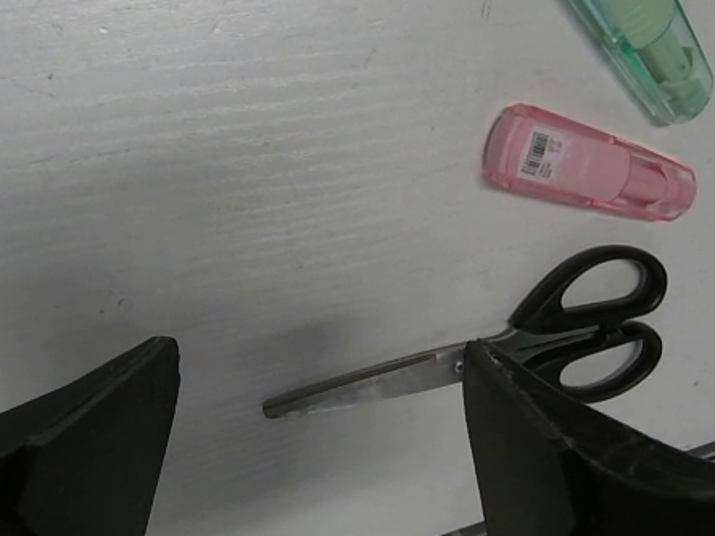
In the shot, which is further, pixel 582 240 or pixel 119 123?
pixel 582 240

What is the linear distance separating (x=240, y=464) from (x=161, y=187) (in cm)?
10.2

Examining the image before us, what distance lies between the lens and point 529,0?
0.654 feet

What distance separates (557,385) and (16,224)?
0.646 ft

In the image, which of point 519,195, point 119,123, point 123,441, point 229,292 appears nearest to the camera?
point 123,441

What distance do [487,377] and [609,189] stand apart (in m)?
0.12

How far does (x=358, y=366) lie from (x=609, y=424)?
0.444 feet

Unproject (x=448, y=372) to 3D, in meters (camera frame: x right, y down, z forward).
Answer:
(0.033, 0.039, 0.233)

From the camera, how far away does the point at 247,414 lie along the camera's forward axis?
0.22 m

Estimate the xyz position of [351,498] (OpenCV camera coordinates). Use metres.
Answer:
(-0.002, 0.089, 0.242)

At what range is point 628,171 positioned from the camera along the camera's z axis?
0.714ft

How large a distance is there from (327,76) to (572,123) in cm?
8.1

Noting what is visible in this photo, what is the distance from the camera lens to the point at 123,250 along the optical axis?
18.5 cm

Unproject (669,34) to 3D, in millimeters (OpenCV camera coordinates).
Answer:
(100, -75, 206)

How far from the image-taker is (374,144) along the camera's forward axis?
19.9cm

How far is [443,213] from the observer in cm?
21.4

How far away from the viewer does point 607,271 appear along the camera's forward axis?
0.801 feet

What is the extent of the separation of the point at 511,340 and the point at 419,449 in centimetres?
5.5

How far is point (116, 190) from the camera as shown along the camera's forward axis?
17.9 centimetres

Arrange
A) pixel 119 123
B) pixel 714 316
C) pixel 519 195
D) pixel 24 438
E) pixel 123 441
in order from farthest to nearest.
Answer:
pixel 714 316 → pixel 519 195 → pixel 119 123 → pixel 123 441 → pixel 24 438

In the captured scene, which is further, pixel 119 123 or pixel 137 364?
pixel 119 123

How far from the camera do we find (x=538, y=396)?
4.15 inches

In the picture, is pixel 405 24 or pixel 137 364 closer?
pixel 137 364
